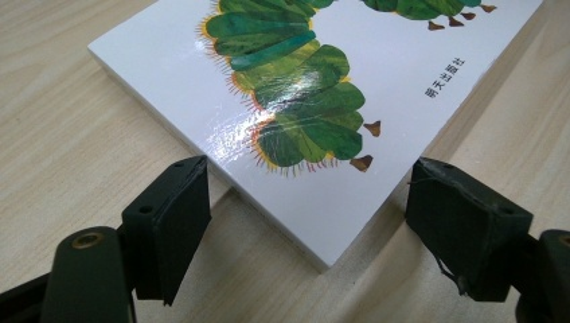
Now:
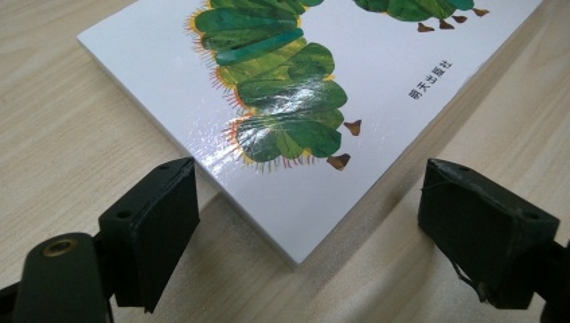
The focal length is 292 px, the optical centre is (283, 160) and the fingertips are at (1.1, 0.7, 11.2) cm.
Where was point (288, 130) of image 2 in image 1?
[308, 134]
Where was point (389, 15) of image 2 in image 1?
[398, 14]
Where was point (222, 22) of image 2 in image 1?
[233, 27]
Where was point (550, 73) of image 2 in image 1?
[558, 63]
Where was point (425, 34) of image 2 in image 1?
[436, 32]
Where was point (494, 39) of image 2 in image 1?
[502, 35]
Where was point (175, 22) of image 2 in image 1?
[186, 28]
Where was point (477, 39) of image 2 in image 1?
[487, 35]
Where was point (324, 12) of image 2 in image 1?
[335, 13]
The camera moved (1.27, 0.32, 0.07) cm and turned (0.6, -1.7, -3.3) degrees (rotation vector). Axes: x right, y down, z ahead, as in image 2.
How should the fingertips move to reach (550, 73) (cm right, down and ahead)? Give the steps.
In image 1: (558, 63)
Lens distortion: small
Corrected for the turn = (558, 63) rotated by (-0.6, 1.7, 3.3) degrees = (579, 80)
Disparity in x = 579 - 550 = 29 px
Pixels from centre = 579 - 283 = 296 px
Depth = (focal length * move right - pixels from centre * move ahead) / disparity = (292 * 1.27 - 296 * 0.07) / 29 = (370.84 - 20.72) / 29 = 350.12 / 29 = 12.1 cm
Right of the camera ≈ 11.2 cm
Down from the camera ≈ -3.7 cm
Offset = (right, down, depth) - fingertips = (11.2, -3.7, 12.1) - (1.1, 0.7, 11.2) = (10.1, -4.4, 0.9) cm
Is that point where the fingertips would close? no
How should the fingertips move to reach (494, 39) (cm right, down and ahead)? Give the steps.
In image 1: (502, 35)
Lens distortion: small
Corrected for the turn = (502, 35) rotated by (-0.6, 1.7, 3.3) degrees = (522, 49)
Disparity in x = 522 - 494 = 28 px
Pixels from centre = 522 - 283 = 239 px
Depth = (focal length * move right - pixels from centre * move ahead) / disparity = (292 * 1.27 - 239 * 0.07) / 28 = (370.84 - 16.73) / 28 = 354.11 / 28 = 12.6 cm
Right of the camera = (x - centre x) * depth / focal length = (494 - 283) * 12.6 / 292 = 9.1 cm
Down from the camera = (y - centre y) * depth / focal length = (39 - 160) * 12.6 / 292 = -5.2 cm
Offset = (right, down, depth) - fingertips = (9.1, -5.2, 12.6) - (1.1, 0.7, 11.2) = (8.0, -5.9, 1.4) cm
Is that point where the fingertips would close? no
